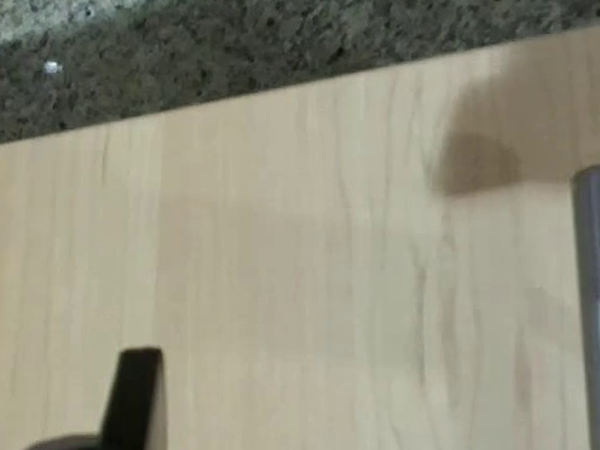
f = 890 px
If I'm looking through this camera, how far away is the spot at pixel (x=430, y=48), in millimetres? Digits only.

621

Find the depth of the spot at pixel (x=484, y=437). Give it in millimetres. Digits only.

221

Find the distance between the spot at pixel (x=78, y=74) and the camera. Give it in millimetres. Digits only.

750

Looking from the camera, how much further away is the spot at pixel (x=281, y=101) than the spot at pixel (x=485, y=445), in millimetres? Digits only.

59

If you stretched a string from the spot at pixel (x=430, y=48) straight to the spot at pixel (x=78, y=74), how long would it be, in millimetres? Digits only.

304

Tell me the distance between the camera and the spot at pixel (x=557, y=323). Give it in millimetres. Digits only.

224

What's the distance to the spot at pixel (x=421, y=212) from the camera position, in millimetres? Digits only.

248

Compute the norm of the vector from the spot at pixel (x=485, y=445) to the spot at pixel (x=281, y=101). Give it in millimetres. Digits only.

122

